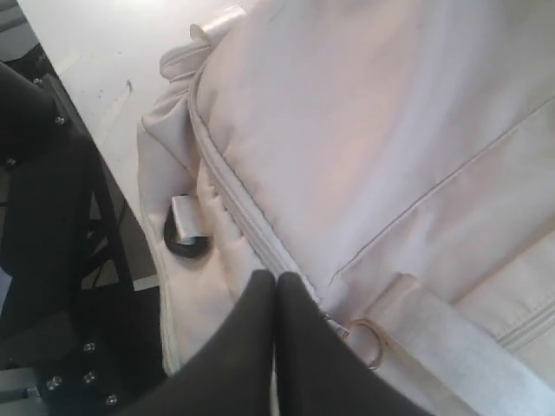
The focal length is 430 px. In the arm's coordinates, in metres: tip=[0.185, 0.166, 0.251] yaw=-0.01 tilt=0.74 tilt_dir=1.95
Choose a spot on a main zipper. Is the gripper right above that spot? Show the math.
Main zipper: pixel (238, 203)
Going straight down, the gripper lands at: (359, 319)
Error right in the picture: about -0.060 m
Error up in the picture: about 0.064 m
Picture right, in the arm's axes = (cos(yaw), sin(yaw)) = (cos(-0.01), sin(-0.01)) = (1.000, -0.010)
Picture up, in the arm's axes = (-sin(yaw), cos(yaw)) = (0.010, 1.000)
Move = error right * picture right + error up * picture up = -0.060 * (1.000, -0.010) + 0.064 * (0.010, 1.000) = (-0.059, 0.065) m
New position = tip + move = (0.185, 0.166) + (-0.059, 0.065) = (0.126, 0.231) m
Distance to move = sqrt((-0.059)^2 + 0.065^2) = 0.088 m
Lined up (within 0.02 m)? 0.088 >= 0.02, so no
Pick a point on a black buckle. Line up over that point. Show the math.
Black buckle: pixel (184, 235)
Going straight down, the gripper lands at: (359, 319)
Error right in the picture: about -0.103 m
Error up in the picture: about 0.050 m
Picture right, in the arm's axes = (cos(yaw), sin(yaw)) = (cos(-0.01), sin(-0.01)) = (1.000, -0.010)
Picture up, in the arm's axes = (-sin(yaw), cos(yaw)) = (0.010, 1.000)
Move = error right * picture right + error up * picture up = -0.103 * (1.000, -0.010) + 0.050 * (0.010, 1.000) = (-0.102, 0.051) m
New position = tip + move = (0.185, 0.166) + (-0.102, 0.051) = (0.083, 0.217) m
Distance to move = sqrt((-0.102)^2 + 0.051^2) = 0.114 m
Lined up already (within 0.02 m)? 0.114 >= 0.02, so no
